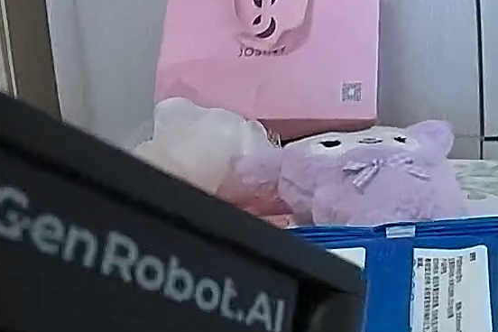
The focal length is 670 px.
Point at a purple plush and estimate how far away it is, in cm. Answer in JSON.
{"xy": [377, 175], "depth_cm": 25.5}
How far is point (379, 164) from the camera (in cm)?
26.2
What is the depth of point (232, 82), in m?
0.886
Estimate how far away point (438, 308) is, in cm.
15.8
